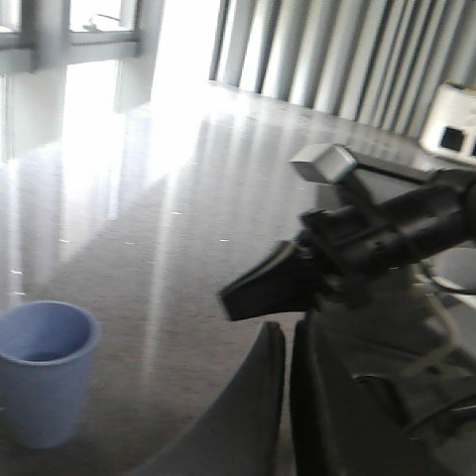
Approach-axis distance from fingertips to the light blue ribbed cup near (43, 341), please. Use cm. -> Approximately 28.1 cm.
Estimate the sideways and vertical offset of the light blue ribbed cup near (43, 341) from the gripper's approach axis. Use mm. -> 218 mm to the left, 187 mm down.
